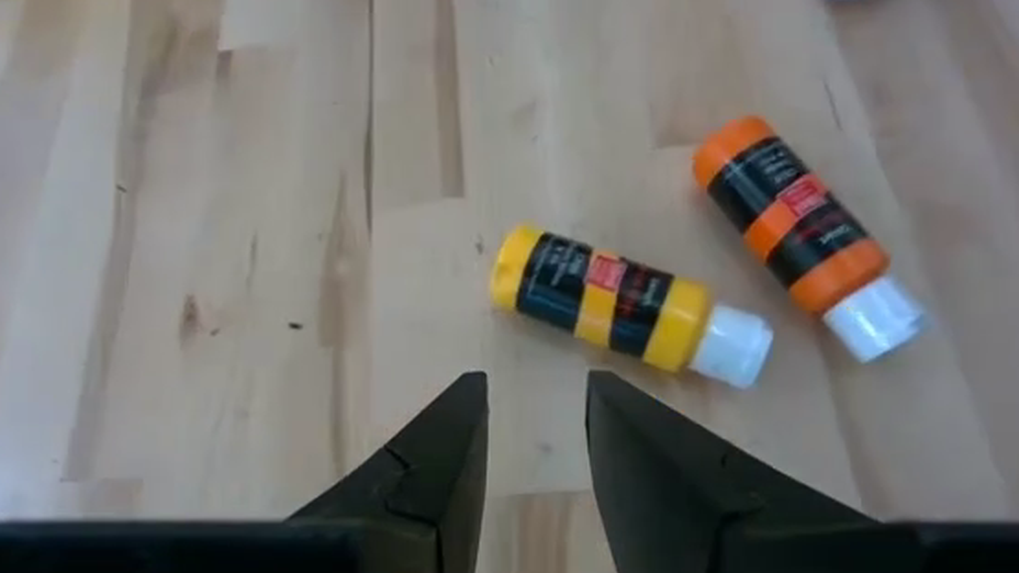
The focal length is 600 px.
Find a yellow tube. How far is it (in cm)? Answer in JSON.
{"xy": [645, 313], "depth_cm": 20.6}
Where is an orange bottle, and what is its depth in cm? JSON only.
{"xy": [806, 237], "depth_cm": 20.9}
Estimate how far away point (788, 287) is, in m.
0.220
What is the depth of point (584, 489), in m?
0.217
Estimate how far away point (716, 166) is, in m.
0.229
